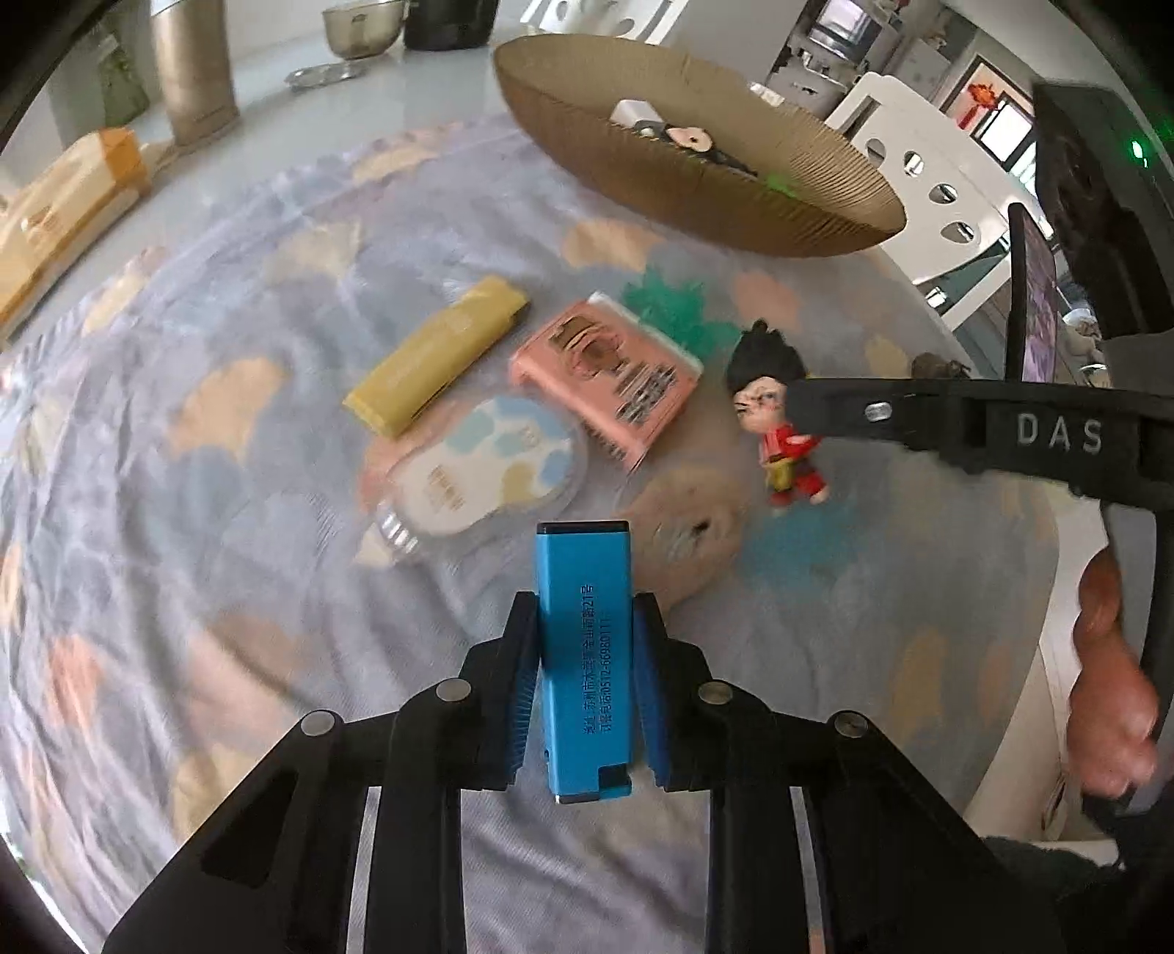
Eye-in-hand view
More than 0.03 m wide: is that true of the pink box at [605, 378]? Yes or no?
Yes.
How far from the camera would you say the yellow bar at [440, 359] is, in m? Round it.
The camera is 0.15 m from the yellow bar at [440, 359].
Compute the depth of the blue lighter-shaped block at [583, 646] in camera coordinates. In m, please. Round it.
0.11 m, roughly.
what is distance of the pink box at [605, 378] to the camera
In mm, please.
Depth: 148 mm.
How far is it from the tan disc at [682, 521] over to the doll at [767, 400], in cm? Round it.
I get 5 cm.
